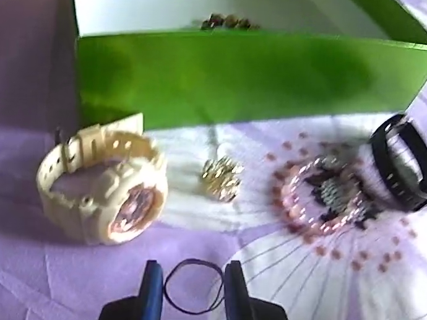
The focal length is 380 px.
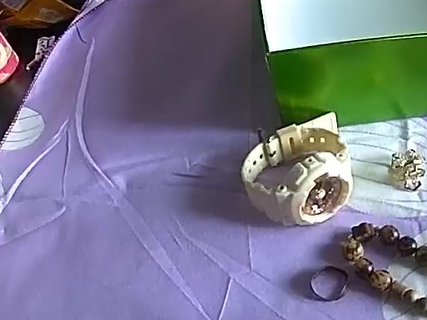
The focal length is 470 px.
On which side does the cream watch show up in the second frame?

right

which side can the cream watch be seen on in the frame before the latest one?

left

